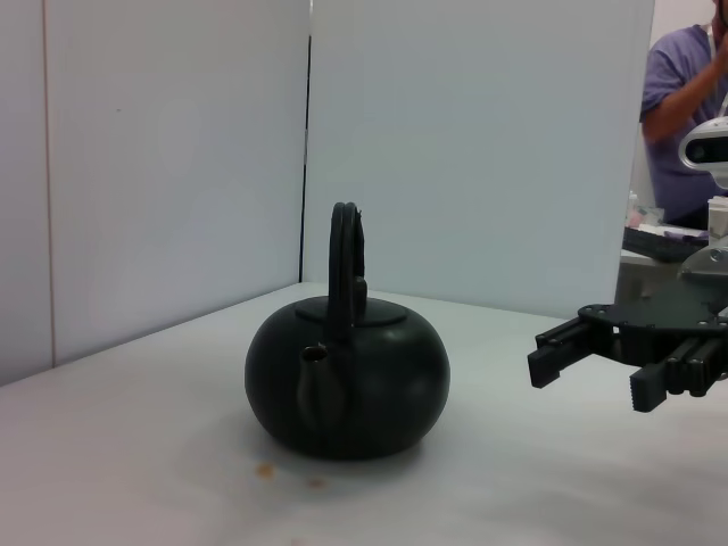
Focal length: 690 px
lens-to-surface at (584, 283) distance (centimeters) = 81.5
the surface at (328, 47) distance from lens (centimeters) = 87.4
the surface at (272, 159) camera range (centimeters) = 84.0
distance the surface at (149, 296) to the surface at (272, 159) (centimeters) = 24.7
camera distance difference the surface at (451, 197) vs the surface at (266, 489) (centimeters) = 45.2
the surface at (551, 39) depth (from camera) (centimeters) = 77.7
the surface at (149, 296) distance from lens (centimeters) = 68.2
